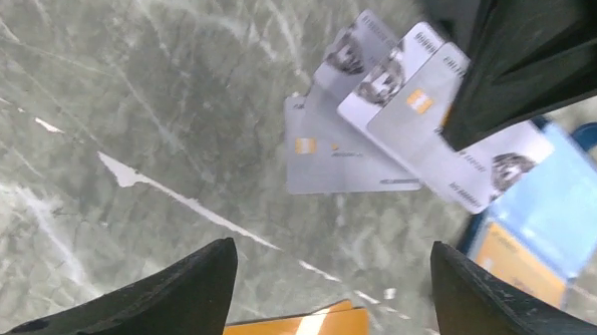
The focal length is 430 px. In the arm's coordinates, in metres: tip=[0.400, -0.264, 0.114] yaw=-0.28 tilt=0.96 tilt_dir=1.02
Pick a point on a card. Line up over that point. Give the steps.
Card: at (364, 41)
Going straight down, the gripper lands at: (274, 235)
Error right in the picture ≈ 0.050 m
Error up in the picture ≈ 0.113 m
Picture right, in the arm's axes = (cos(yaw), sin(yaw)) = (cos(-0.28), sin(-0.28)) = (0.961, -0.276)
Picture up, in the arm's axes = (-sin(yaw), cos(yaw)) = (0.276, 0.961)
Move = error right * picture right + error up * picture up = 0.050 * (0.961, -0.276) + 0.113 * (0.276, 0.961) = (0.079, 0.095) m
Target = tip + move = (0.400, -0.264) + (0.079, 0.095) = (0.479, -0.169) m
Distance to move = sqrt(0.079^2 + 0.095^2) = 0.124 m
Lined up to begin with (within 0.02 m)? 0.124 >= 0.02, so no
